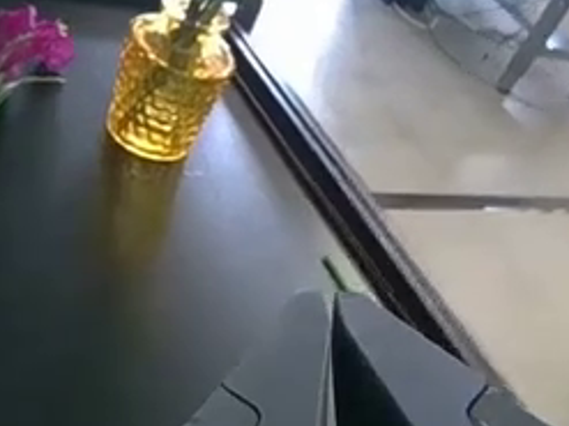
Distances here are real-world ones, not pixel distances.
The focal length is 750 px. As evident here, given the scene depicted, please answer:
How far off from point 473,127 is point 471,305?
105.8 cm

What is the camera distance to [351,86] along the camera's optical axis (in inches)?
107.79

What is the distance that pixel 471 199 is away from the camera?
8.015ft

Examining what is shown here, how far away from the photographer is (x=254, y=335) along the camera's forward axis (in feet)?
1.39

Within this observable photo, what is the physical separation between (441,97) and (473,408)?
299.6 centimetres

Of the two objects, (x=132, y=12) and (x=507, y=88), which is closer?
(x=132, y=12)

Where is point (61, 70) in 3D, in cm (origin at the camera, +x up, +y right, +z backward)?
(10.3, -16.1, -53.5)

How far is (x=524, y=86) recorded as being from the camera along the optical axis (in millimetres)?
3439

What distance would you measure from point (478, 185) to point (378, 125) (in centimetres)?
39.2

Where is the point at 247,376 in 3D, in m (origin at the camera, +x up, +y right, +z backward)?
(-0.017, -0.004, -0.077)

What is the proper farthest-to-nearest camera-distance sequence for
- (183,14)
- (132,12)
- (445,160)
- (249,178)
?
(445,160)
(132,12)
(249,178)
(183,14)

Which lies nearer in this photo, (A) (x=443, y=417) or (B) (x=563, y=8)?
(A) (x=443, y=417)

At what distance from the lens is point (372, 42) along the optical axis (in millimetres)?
3123

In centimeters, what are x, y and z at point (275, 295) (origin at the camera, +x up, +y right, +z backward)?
(-5.0, -0.6, -45.4)

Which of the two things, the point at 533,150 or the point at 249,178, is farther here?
the point at 533,150

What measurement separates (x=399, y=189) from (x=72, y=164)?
6.270 ft

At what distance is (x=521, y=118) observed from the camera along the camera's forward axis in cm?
314.5

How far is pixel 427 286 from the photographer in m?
0.49

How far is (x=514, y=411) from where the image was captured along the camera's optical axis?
71 millimetres

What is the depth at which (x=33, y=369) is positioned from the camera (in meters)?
0.35

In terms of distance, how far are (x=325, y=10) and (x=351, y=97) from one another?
710 millimetres

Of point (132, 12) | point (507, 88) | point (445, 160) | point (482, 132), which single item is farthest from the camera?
point (507, 88)

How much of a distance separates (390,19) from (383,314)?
11.411 ft
